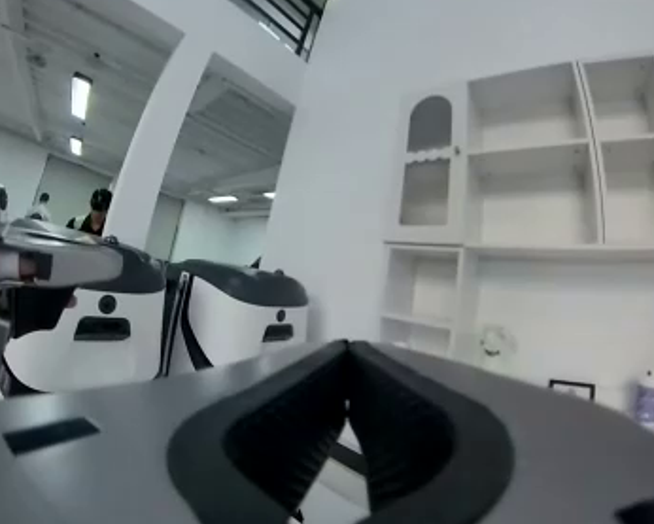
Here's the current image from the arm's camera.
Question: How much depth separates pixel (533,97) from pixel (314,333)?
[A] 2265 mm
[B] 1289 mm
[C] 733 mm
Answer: C

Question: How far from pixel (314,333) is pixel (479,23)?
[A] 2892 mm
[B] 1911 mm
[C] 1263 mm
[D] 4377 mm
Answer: B

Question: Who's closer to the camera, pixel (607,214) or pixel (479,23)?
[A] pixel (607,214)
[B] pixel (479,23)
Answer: A

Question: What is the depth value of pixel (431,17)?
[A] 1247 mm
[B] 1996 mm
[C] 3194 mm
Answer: A

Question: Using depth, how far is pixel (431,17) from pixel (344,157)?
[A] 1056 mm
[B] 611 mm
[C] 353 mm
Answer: A

